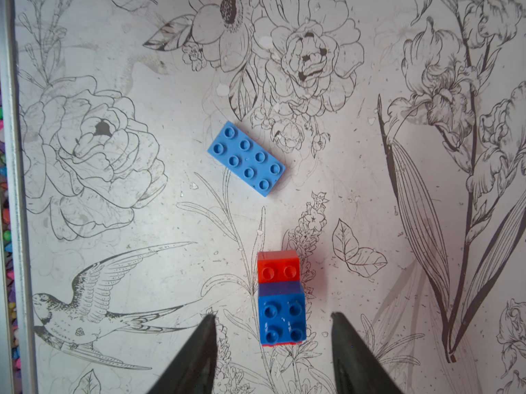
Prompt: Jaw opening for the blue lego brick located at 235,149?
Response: 0.031 m.

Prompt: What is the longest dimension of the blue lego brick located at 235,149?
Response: 0.063 m.

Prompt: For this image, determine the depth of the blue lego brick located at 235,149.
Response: 0.201 m.

